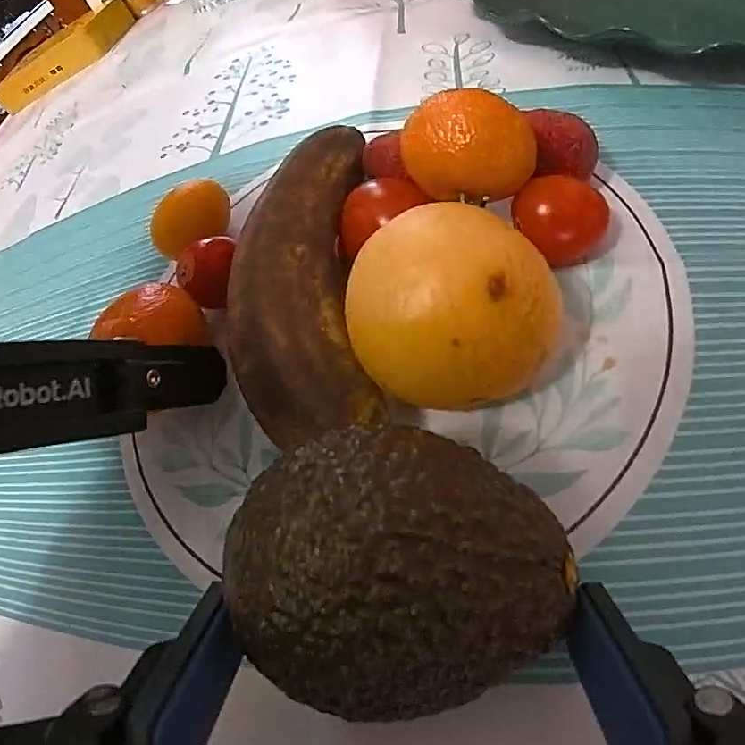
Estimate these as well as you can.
A rangefinder aimed at the orange near (466, 146) accidentally measured the dark bumpy avocado near (392, 573) instead. Is the resulting reading for the orange near (466, 146) too high or too low?

too low

Reading the photo as a north-up map, which of the orange near (466, 146) or the dark bumpy avocado near (392, 573) would you reach first when walking in from its southern edge?

the dark bumpy avocado

